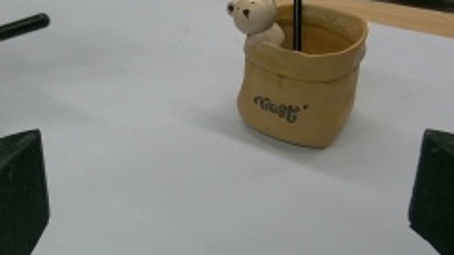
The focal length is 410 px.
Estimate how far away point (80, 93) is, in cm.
37.4
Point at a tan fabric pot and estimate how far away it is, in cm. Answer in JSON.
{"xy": [296, 97], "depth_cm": 26.1}
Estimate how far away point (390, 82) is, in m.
0.34
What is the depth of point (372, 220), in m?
0.24
